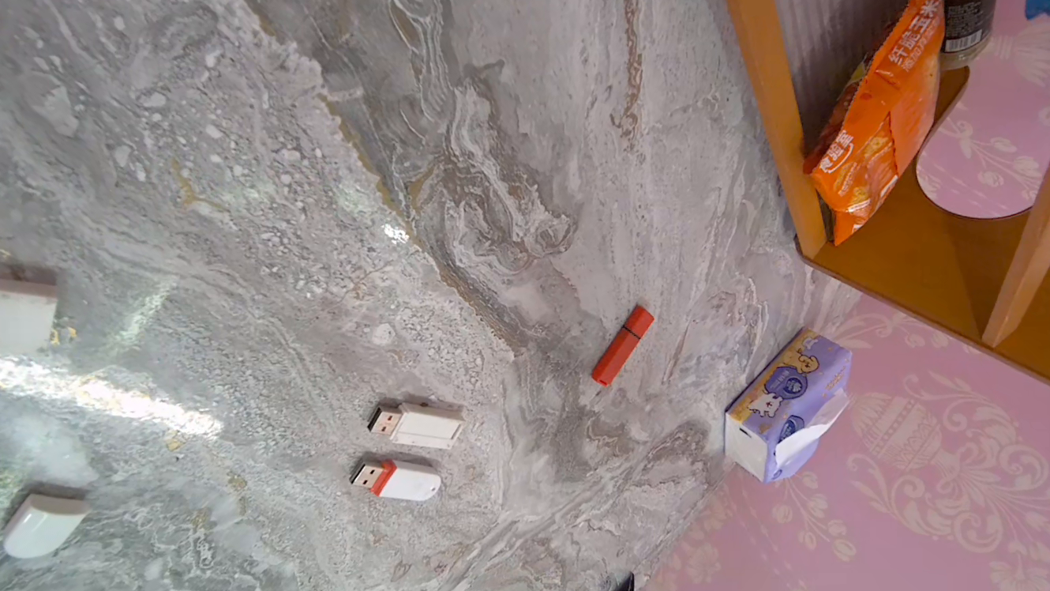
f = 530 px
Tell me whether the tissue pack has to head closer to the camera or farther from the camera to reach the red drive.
closer
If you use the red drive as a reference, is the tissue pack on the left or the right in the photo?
right
